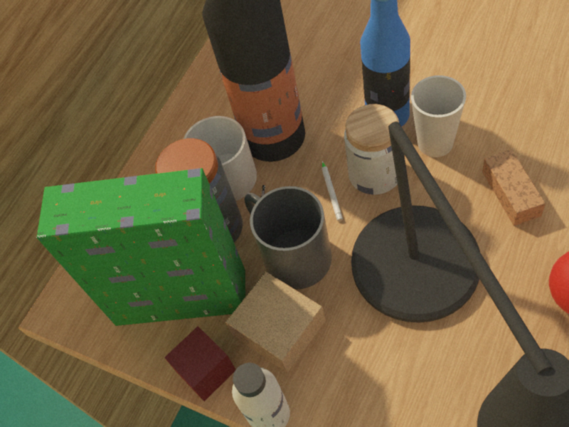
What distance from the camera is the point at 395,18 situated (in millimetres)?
815

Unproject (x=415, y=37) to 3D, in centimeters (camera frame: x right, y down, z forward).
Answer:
(19.2, -25.7, 104.0)

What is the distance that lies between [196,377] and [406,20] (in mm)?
614

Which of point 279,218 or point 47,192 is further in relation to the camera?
point 279,218

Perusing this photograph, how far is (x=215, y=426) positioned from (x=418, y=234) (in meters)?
1.073

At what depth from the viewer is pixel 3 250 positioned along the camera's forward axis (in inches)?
40.00

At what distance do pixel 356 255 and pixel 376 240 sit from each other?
32 mm

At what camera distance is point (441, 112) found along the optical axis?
0.918m

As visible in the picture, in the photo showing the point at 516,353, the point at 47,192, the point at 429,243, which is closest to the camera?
the point at 47,192

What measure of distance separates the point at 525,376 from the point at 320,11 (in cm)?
72.8

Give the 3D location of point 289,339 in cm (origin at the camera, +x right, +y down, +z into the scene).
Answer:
(0.6, 13.8, 78.0)

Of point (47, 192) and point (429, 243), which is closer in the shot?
point (47, 192)

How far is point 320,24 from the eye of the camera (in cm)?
108.1

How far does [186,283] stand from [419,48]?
0.503 m

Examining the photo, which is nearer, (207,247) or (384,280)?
(207,247)

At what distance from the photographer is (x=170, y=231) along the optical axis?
68.0 cm

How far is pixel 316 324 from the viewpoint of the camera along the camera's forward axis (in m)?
0.808

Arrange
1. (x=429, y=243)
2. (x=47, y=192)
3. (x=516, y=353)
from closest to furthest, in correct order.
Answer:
(x=47, y=192) < (x=516, y=353) < (x=429, y=243)

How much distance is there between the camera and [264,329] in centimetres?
79.1

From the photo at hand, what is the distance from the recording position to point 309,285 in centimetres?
85.2

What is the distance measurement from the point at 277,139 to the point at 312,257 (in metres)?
0.192

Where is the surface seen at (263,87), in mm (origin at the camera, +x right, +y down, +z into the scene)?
(-25, -148, 835)

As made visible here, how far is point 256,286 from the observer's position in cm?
81.9
